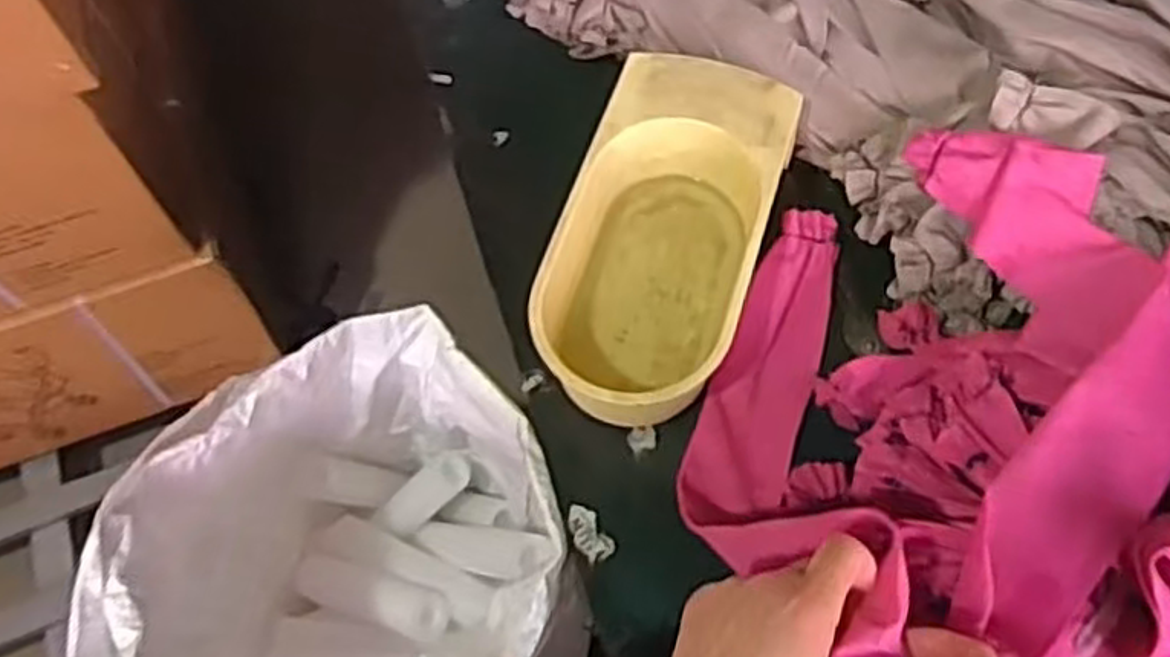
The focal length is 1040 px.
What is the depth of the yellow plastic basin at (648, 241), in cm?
80.6
